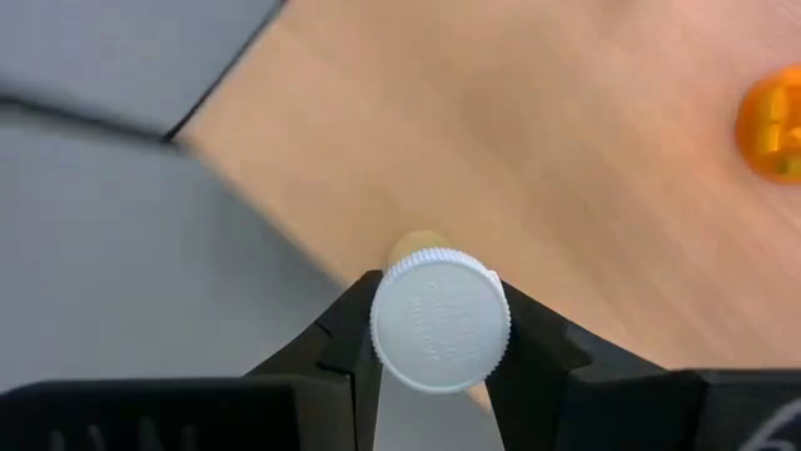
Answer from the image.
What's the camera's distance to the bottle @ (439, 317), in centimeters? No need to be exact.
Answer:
Approximately 7cm.
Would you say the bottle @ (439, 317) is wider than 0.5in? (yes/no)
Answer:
yes
